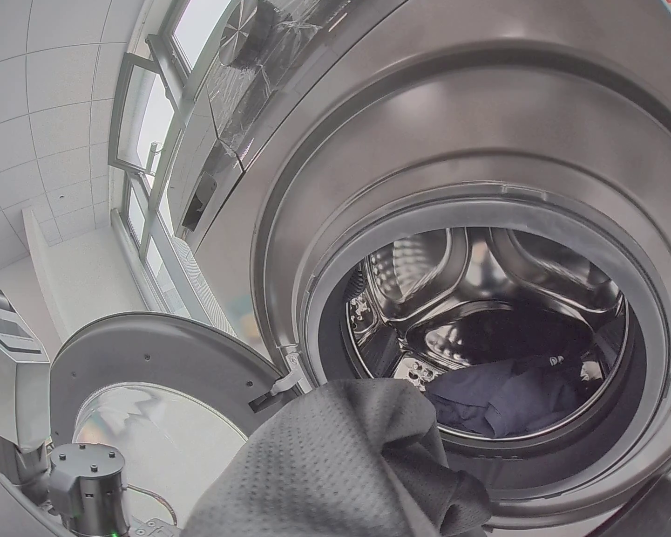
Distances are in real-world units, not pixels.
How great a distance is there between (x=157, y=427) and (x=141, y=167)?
3055 mm

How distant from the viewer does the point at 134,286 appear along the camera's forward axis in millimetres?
2933

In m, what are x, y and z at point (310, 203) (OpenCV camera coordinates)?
(-0.019, -0.050, 0.181)

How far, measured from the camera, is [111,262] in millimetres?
2758

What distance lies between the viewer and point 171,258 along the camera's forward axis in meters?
2.248

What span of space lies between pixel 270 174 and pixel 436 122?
124 millimetres

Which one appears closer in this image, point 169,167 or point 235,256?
point 235,256

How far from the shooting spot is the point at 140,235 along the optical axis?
282.9 centimetres

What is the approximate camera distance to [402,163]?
135 mm

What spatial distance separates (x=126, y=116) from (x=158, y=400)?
2.677 meters

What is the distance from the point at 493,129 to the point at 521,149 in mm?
17

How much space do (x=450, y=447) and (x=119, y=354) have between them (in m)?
0.434

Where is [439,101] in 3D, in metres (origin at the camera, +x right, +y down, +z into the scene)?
(0.054, -0.086, 0.106)

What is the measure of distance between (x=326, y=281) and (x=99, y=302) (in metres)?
4.005

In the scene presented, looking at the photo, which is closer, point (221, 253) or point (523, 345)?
point (221, 253)

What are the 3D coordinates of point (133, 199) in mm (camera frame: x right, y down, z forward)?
(-2703, -989, 2593)

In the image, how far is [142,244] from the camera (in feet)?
9.207

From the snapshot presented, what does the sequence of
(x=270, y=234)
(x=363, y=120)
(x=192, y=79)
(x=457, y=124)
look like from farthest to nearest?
(x=192, y=79) → (x=270, y=234) → (x=363, y=120) → (x=457, y=124)

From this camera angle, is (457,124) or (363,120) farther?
(363,120)

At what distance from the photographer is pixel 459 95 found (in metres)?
0.100

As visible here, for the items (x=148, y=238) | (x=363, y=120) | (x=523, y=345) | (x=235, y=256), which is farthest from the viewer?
(x=148, y=238)

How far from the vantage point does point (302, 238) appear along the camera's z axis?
0.200 meters

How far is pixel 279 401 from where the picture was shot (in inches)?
10.14
